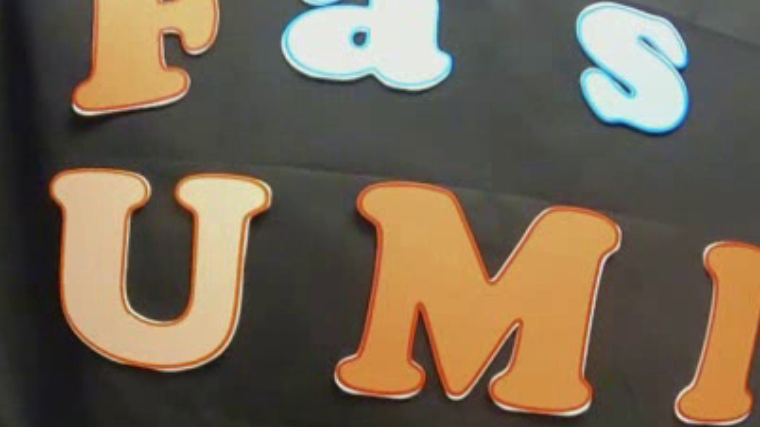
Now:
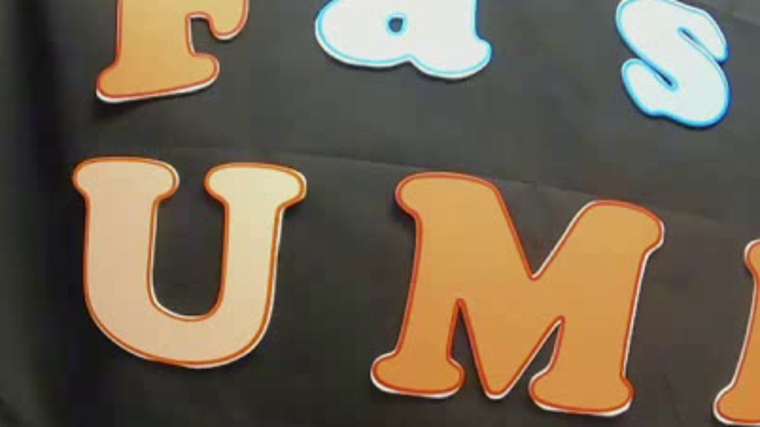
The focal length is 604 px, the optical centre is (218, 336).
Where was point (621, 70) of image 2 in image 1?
[579, 79]
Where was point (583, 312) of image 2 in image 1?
[541, 315]
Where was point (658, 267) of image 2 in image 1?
[616, 270]
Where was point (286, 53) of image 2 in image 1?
[254, 67]
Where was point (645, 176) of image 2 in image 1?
[602, 182]
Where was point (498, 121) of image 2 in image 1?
[457, 131]
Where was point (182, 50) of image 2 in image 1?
[155, 64]
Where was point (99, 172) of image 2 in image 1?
[74, 183]
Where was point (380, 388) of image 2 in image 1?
[344, 389]
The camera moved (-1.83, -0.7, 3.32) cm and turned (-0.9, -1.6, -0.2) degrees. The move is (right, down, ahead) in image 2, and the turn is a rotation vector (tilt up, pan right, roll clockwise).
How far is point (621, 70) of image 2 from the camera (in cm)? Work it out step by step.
Same point in image 1: (579, 79)
Lens distortion: too large to triangulate
Estimated depth ~ 61.3 cm
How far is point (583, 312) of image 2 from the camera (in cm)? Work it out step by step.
Same point in image 1: (541, 315)
Lens distortion: too large to triangulate
Estimated depth ~ 65.6 cm
